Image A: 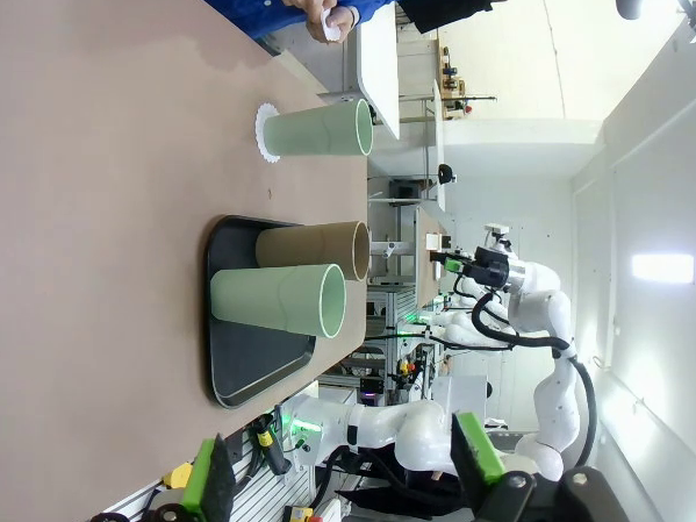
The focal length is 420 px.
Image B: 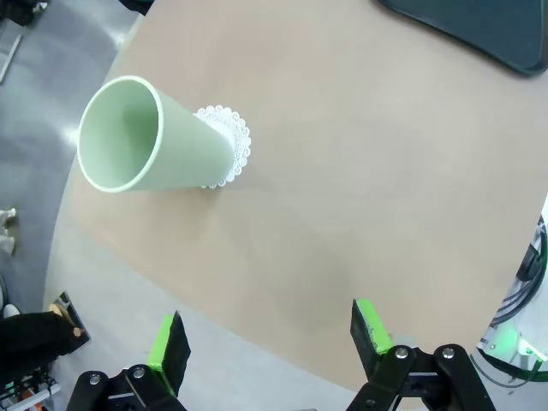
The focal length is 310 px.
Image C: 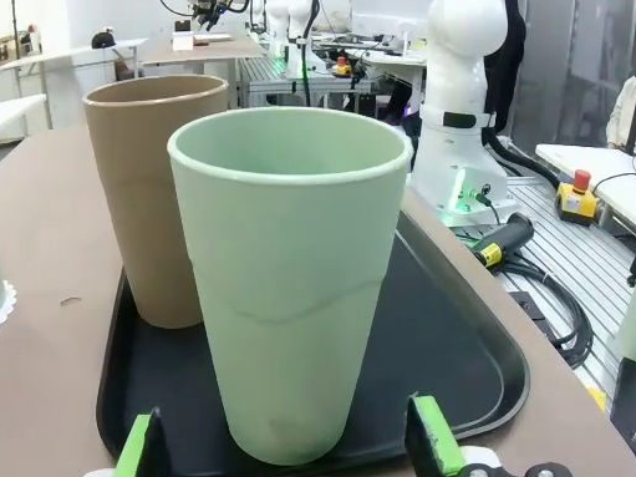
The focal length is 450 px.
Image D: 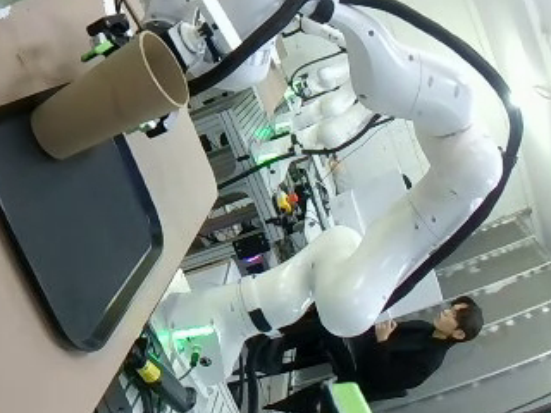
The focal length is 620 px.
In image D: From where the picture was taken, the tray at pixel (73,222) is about 0.64 metres away.
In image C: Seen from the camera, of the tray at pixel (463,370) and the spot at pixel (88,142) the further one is the spot at pixel (88,142).
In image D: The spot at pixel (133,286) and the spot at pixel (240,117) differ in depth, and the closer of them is the spot at pixel (133,286).
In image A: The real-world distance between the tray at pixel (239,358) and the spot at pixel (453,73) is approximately 3.99 metres.
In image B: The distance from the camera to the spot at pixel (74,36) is 1.52 metres.
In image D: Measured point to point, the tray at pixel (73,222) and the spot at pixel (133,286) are 0.12 metres apart.
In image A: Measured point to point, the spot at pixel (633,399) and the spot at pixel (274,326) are 3.65 metres apart.
